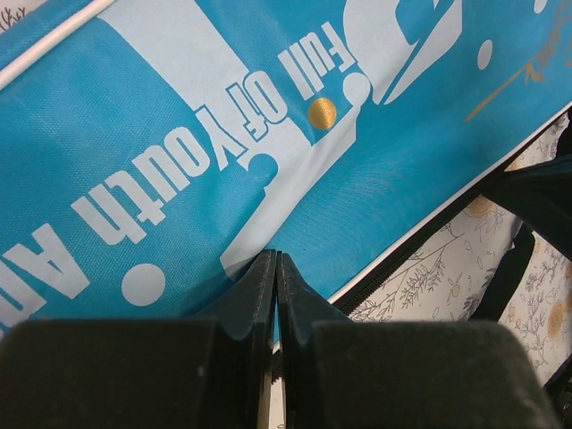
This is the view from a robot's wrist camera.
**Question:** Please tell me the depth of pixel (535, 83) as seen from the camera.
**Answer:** Approximately 23.6 cm.

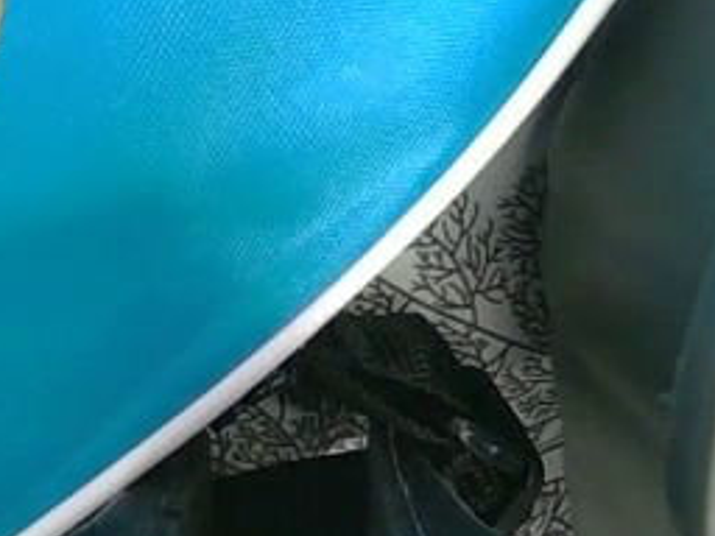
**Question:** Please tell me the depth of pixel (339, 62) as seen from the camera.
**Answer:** Approximately 11.4 cm.

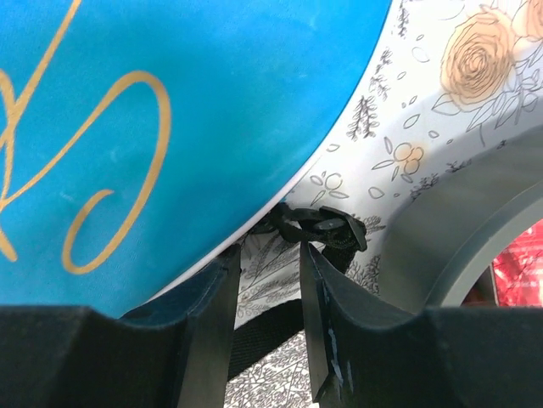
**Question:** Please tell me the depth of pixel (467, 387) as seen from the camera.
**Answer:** Approximately 2.9 cm.

